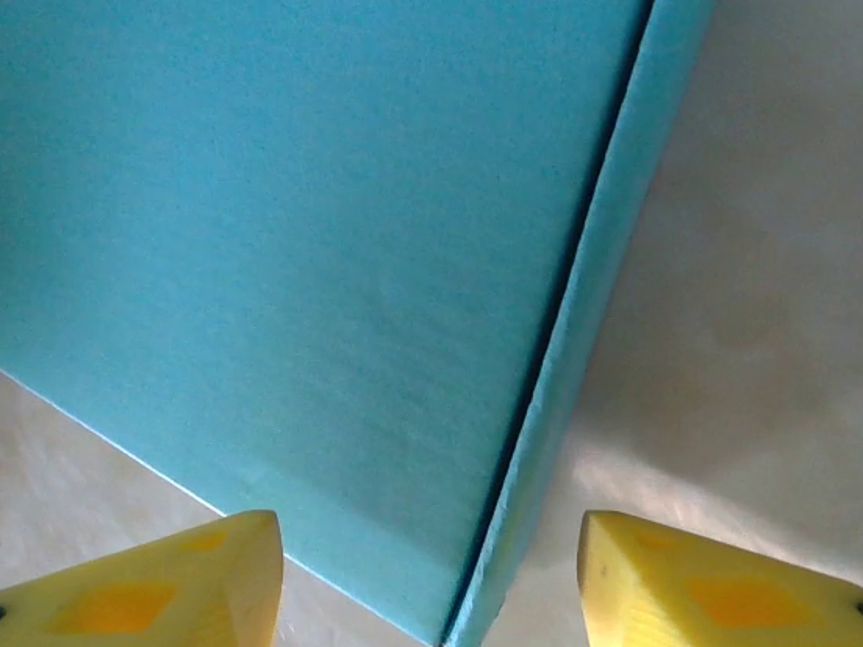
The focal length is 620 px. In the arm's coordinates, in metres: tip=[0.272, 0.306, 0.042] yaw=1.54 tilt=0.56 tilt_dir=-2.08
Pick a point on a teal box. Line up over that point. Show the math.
Teal box: at (282, 197)
Spot straight below the gripper: (459, 512)
Error right in the picture: about -0.041 m
Error up in the picture: about 0.051 m
Picture right, in the arm's axes = (cos(yaw), sin(yaw)) = (cos(1.54), sin(1.54)) = (0.031, 1.000)
Picture up, in the arm's axes = (-sin(yaw), cos(yaw)) = (-1.000, 0.031)
Move = error right * picture right + error up * picture up = -0.041 * (0.031, 1.000) + 0.051 * (-1.000, 0.031) = (-0.052, -0.039) m
New position = tip + move = (0.272, 0.306) + (-0.052, -0.039) = (0.220, 0.267) m
Distance to move = sqrt((-0.052)^2 + (-0.039)^2) = 0.065 m
Already lined up (within 0.02 m)? 0.065 >= 0.02, so no
